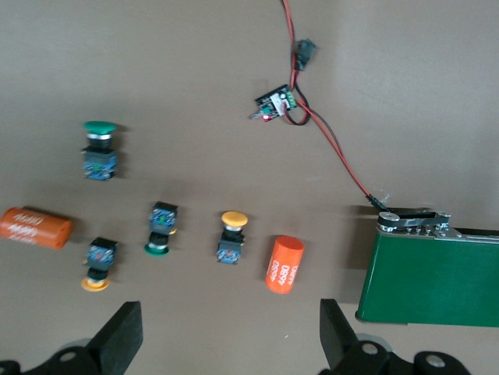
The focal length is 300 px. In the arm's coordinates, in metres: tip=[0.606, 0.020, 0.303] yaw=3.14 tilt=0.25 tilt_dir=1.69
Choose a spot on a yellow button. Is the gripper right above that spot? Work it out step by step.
Yellow button: pixel (235, 219)
Where the gripper would land: (238, 164)
Offset right in the image ≈ -0.007 m
Offset up in the image ≈ -0.078 m
Image right, in the arm's axes = (cos(yaw), sin(yaw)) = (cos(3.14), sin(3.14)) = (-1.000, 0.002)
Image up, in the arm's axes = (-sin(yaw), cos(yaw)) = (-0.002, -1.000)
Move = offset right * image right + offset up * image up = -0.007 * (-1.000, 0.002) + (-0.078) * (-0.002, -1.000) = (0.007, 0.078) m
Goal = tip + move = (0.606, 0.020) + (0.007, 0.078) = (0.613, 0.098) m
Length of the move = sqrt(0.007^2 + 0.078^2) = 0.078 m
Lined up (within 0.02 m)? 0.078 >= 0.02, so no
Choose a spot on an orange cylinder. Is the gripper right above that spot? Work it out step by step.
Orange cylinder: pixel (25, 226)
Where the gripper would land: (238, 164)
Offset right in the image ≈ -0.312 m
Offset up in the image ≈ -0.072 m
Image right, in the arm's axes = (cos(yaw), sin(yaw)) = (cos(3.14), sin(3.14)) = (-1.000, 0.002)
Image up, in the arm's axes = (-sin(yaw), cos(yaw)) = (-0.002, -1.000)
Move = offset right * image right + offset up * image up = -0.312 * (-1.000, 0.002) + (-0.072) * (-0.002, -1.000) = (0.312, 0.071) m
Goal = tip + move = (0.606, 0.020) + (0.312, 0.071) = (0.918, 0.091) m
Length of the move = sqrt(0.312^2 + 0.071^2) = 0.320 m
Lined up (within 0.02 m)? 0.320 >= 0.02, so no
